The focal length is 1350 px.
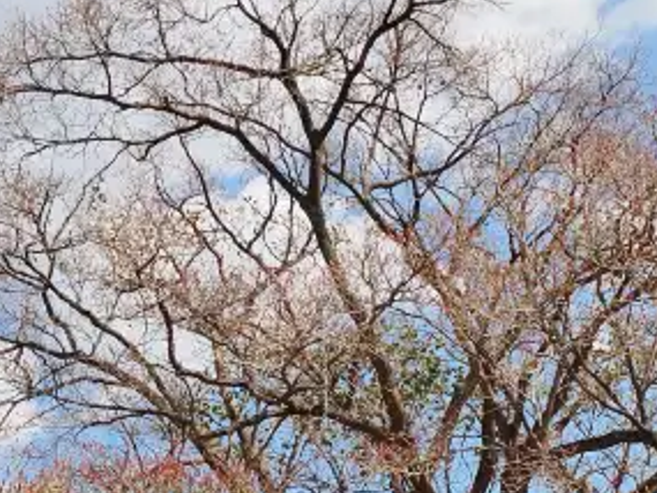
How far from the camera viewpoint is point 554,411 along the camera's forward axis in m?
21.9

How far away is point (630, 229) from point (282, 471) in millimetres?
7539

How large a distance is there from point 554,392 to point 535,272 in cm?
202

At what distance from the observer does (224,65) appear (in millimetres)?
25236

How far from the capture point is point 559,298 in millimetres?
20874

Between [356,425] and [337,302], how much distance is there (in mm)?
2040

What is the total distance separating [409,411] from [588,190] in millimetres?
4815

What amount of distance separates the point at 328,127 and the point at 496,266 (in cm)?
480

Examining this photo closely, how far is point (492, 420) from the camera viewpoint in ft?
72.3

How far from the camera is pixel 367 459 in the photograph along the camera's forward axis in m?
22.0

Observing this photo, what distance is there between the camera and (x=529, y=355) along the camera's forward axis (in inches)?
825

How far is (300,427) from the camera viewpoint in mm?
22865

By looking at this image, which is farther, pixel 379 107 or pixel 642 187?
pixel 379 107

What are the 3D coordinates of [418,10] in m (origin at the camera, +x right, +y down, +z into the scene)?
(1.67, -4.34, 25.13)

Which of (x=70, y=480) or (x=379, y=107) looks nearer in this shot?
(x=70, y=480)

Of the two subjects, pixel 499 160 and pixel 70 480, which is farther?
pixel 499 160

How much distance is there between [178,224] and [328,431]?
540 cm

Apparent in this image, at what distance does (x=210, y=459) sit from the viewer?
75.1ft

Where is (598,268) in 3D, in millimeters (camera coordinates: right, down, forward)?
(4185, 335, 20715)

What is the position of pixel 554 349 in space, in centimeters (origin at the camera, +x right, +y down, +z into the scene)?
(354, 160, 2090)

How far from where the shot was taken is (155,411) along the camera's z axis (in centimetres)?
2411
